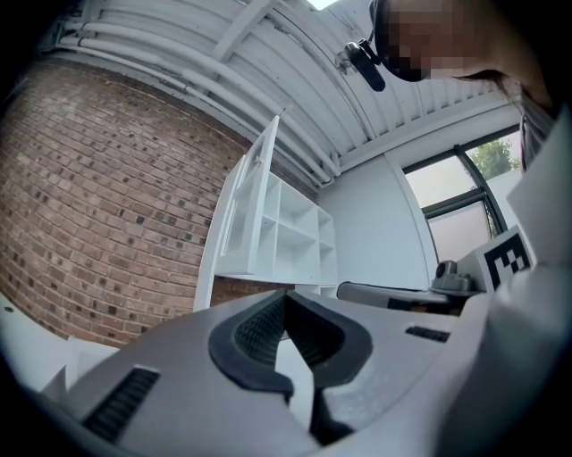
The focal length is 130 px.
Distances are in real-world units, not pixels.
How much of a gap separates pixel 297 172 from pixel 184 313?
1.764 metres

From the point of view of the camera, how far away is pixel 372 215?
132.3 centimetres

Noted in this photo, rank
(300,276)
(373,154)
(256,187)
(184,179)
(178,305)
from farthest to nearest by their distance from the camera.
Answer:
(373,154) → (300,276) → (184,179) → (178,305) → (256,187)

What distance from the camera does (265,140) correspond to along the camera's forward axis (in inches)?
17.57

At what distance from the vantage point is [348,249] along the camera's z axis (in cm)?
140.3

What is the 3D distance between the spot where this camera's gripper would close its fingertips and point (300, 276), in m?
0.943

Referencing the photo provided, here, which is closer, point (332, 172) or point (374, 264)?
point (374, 264)

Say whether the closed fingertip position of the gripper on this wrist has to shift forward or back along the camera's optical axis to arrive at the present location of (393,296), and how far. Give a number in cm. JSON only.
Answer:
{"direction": "back", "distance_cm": 3.3}

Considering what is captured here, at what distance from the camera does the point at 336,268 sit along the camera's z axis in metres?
1.114

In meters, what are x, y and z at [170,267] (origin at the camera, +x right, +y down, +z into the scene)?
(-0.594, 0.205, 0.551)

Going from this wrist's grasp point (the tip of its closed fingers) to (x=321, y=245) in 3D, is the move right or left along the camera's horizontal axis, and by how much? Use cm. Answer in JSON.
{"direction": "right", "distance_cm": 28.7}

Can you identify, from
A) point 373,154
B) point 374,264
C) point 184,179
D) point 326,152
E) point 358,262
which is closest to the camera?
point 184,179

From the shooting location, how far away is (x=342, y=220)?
5.156ft

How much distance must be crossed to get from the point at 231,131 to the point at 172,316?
1490 mm

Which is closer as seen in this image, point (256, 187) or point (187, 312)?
point (256, 187)

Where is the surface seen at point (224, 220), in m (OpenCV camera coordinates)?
(-0.251, -0.027, 0.522)

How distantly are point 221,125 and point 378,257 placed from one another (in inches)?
76.94

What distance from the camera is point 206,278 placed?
46.7cm

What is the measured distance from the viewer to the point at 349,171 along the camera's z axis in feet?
5.672

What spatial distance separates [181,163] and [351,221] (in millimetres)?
1675

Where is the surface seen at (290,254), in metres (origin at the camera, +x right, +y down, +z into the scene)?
(0.040, 0.230, 1.114)

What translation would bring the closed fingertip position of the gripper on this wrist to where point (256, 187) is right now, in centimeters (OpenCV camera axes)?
(-8.2, -15.4, 21.9)

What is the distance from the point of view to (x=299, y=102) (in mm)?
1123

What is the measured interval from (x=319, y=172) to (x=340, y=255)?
101.1 centimetres

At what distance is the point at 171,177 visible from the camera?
64.2cm

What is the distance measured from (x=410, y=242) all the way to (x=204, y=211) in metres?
1.670

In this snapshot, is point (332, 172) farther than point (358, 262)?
Yes
